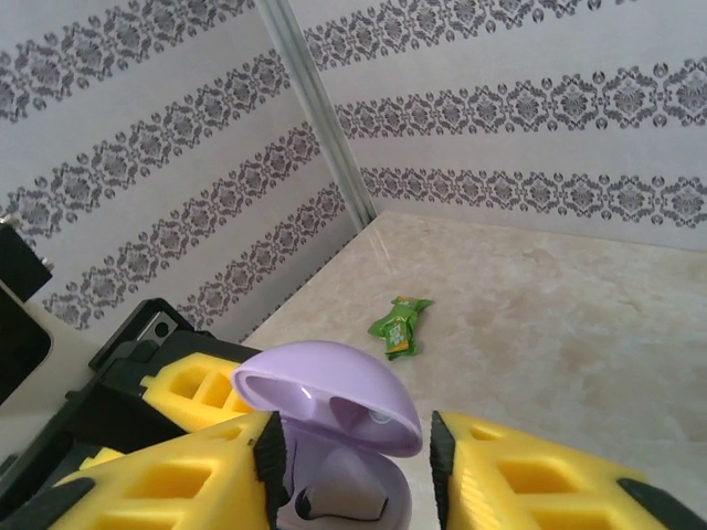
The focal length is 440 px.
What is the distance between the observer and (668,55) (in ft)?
1.43

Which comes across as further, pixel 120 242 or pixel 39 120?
pixel 120 242

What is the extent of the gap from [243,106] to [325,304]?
36.4 centimetres

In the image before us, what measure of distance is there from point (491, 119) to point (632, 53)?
19.0 centimetres

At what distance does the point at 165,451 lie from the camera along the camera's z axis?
0.237ft

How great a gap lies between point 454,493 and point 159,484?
2.04 inches

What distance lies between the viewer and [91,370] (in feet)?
0.52

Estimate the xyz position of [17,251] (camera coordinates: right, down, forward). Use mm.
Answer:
(-96, -5, 122)

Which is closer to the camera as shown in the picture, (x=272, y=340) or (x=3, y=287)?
(x=3, y=287)

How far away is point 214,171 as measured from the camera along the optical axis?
721 millimetres

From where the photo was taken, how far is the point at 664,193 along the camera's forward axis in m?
0.52

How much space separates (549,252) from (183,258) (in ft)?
1.88

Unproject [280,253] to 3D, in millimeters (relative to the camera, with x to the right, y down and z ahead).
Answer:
(-142, -32, 842)

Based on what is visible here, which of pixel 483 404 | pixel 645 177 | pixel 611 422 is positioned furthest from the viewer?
pixel 645 177

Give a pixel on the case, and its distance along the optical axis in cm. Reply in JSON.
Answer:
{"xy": [331, 493], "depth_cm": 10.6}

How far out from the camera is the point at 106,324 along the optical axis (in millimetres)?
650

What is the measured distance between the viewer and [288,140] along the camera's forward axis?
80.7 cm

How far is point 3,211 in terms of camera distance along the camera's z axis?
54.2 centimetres
